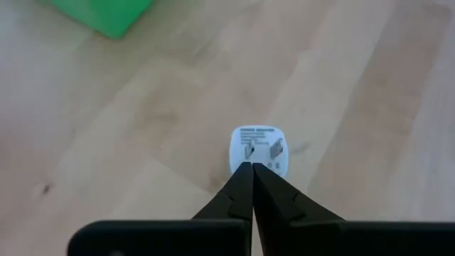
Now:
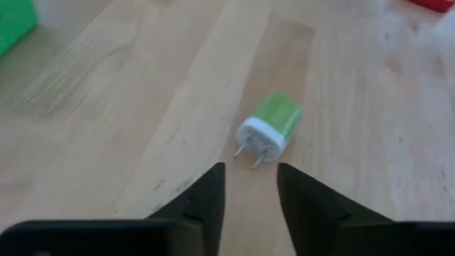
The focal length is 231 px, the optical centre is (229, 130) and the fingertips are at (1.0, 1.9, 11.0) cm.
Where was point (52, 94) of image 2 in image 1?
[193, 42]
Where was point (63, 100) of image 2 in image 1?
[202, 50]
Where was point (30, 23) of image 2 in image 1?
out of view
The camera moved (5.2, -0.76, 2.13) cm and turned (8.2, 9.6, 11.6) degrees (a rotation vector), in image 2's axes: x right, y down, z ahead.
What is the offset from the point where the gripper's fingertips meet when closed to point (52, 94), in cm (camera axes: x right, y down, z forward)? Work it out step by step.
Match in image 1: (193, 42)
Lens distortion: small
Corrected for the turn = (193, 42) rotated by (-8.2, -9.6, -11.6) degrees = (140, 88)
Parallax in x = 140 − 52 = 88 px
Pixels from centre = 140 − 229 = -89 px
Depth = (focal length × move right − pixels from centre × move ahead) ÷ parallax = (231 × 5.2 − (-89) × 2.13) ÷ 88 = (1201.2 − (-189.57)) ÷ 88 = 1390.77 ÷ 88 = 15.8 cm
Right of the camera = (x − centre x) × depth ÷ focal length = (52 − 229) × 15.8 ÷ 231 = -12.1 cm
Down from the camera = (y − centre y) × depth ÷ focal length = (94 − 130) × 15.8 ÷ 231 = -2.5 cm
From the fingertips = (right, down, depth) − fingertips = (-12.1, -2.5, 15.8) − (1.0, 1.9, 11.0) = (-13.1, -4.4, 4.8) cm
Between the fingers? no
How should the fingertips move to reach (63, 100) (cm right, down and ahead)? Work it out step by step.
Match in image 1: (202, 50)
Lens distortion: small
Corrected for the turn = (202, 50) rotated by (-8.2, -9.6, -11.6) degrees = (151, 94)
Parallax in x = 151 − 63 = 88 px
Pixels from centre = 151 − 229 = -78 px
Depth = (focal length × move right − pixels from centre × move ahead) ÷ parallax = (231 × 5.2 − (-78) × 2.13) ÷ 88 = (1201.2 − (-166.14)) ÷ 88 = 1367.34 ÷ 88 = 15.5 cm
Right of the camera = (x − centre x) × depth ÷ focal length = (63 − 229) × 15.5 ÷ 231 = -11.1 cm
Down from the camera = (y − centre y) × depth ÷ focal length = (100 − 130) × 15.5 ÷ 231 = -2.0 cm
From the fingertips = (right, down, depth) − fingertips = (-11.1, -2.0, 15.5) − (1.0, 1.9, 11.0) = (-12.1, -3.9, 4.5) cm
Between the fingers? no
